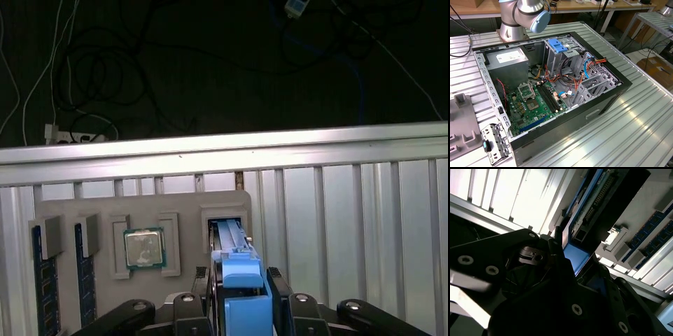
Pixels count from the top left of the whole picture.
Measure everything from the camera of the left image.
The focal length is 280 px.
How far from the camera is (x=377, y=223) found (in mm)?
282

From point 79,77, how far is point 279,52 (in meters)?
0.801

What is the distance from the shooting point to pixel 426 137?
280 mm

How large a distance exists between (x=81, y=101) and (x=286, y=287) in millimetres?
1179

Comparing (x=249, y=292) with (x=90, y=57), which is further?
(x=90, y=57)

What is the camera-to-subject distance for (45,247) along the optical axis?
24.2 centimetres

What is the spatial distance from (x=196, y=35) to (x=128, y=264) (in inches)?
40.84

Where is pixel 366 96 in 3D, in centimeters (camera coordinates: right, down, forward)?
(57.8, -30.6, 111.4)

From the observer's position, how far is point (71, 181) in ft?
0.890

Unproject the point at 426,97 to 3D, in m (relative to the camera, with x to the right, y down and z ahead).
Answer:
(0.827, -0.303, 1.120)

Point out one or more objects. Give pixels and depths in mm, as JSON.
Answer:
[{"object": "ribbed metal bench", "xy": [350, 211], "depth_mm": 281}, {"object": "grey parts tray", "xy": [185, 211], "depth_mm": 266}, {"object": "processor chip", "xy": [144, 247], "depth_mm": 255}, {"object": "disk", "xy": [235, 242], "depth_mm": 173}]

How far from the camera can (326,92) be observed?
3.638ft

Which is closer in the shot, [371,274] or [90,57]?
[371,274]

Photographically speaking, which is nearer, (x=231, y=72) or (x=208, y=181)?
(x=208, y=181)

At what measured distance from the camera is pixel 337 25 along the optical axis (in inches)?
43.36

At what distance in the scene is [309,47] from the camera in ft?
3.613

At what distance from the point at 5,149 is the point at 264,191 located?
0.848 feet

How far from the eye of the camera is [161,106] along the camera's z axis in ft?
3.570
